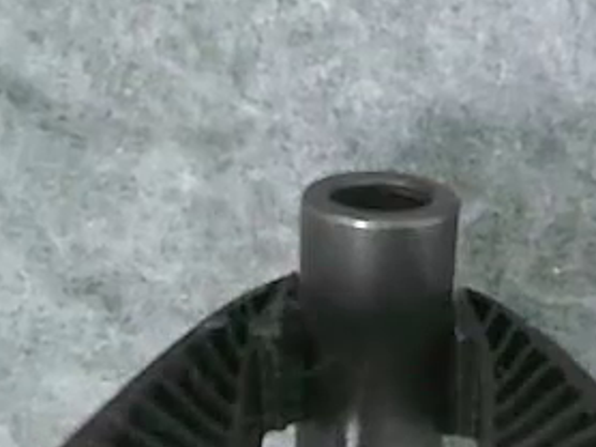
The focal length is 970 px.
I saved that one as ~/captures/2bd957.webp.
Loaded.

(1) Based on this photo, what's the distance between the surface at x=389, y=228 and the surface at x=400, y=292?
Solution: Approx. 0.3 inches
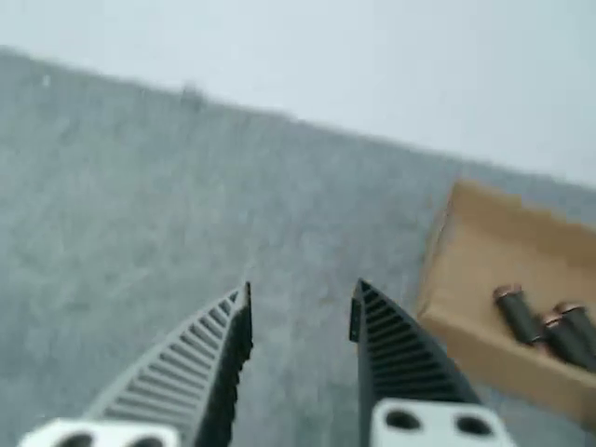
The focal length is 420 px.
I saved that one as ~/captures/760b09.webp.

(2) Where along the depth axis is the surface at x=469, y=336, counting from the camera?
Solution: Approx. 9.4 inches
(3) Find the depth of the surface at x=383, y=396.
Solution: Approx. 3.1 inches
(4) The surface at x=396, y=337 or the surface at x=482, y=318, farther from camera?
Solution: The surface at x=482, y=318
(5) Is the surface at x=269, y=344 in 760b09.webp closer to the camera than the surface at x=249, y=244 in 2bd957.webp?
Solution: No
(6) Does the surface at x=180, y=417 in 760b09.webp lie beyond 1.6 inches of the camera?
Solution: Yes
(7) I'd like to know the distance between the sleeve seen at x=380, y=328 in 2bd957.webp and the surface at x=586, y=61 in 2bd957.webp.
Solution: Approx. 2.1 inches
